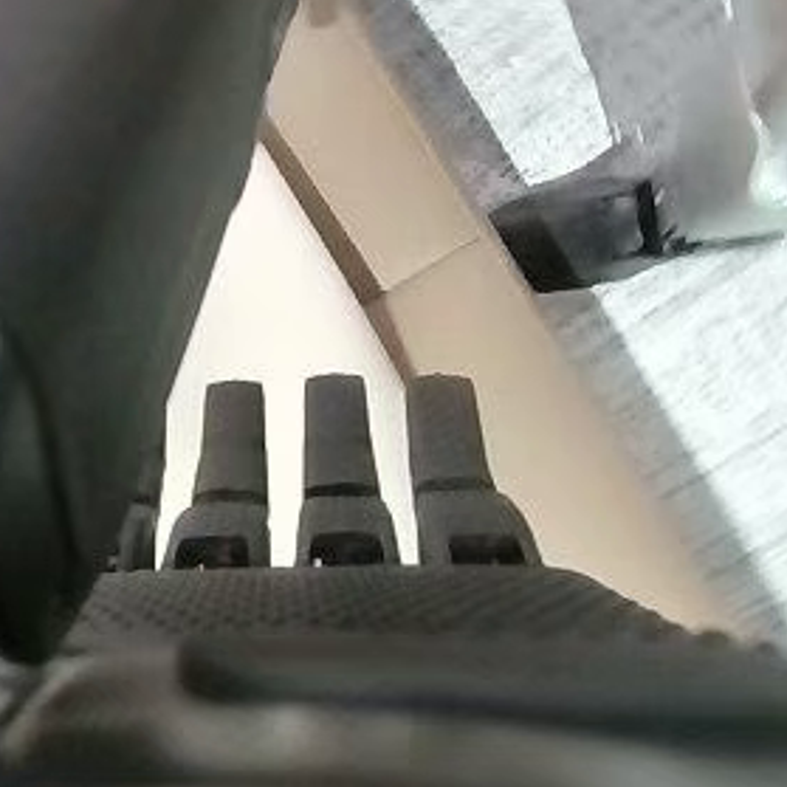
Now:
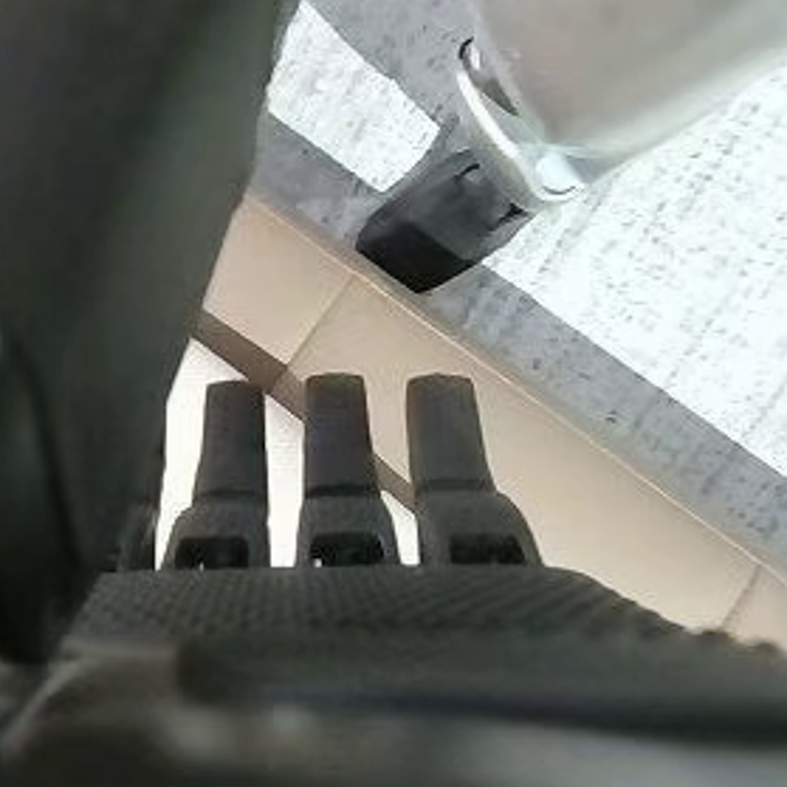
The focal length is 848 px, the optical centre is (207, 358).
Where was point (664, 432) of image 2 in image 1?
[691, 508]
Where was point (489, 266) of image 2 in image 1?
[597, 294]
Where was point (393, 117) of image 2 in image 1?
[570, 117]
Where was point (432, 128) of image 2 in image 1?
[605, 141]
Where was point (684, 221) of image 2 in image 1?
out of view
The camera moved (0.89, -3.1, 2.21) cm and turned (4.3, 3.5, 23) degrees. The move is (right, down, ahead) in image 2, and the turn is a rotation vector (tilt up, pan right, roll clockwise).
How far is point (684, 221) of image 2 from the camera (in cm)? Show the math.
Match in image 1: out of view, so can't triangulate
Depth by eye ≈ 55.6 cm
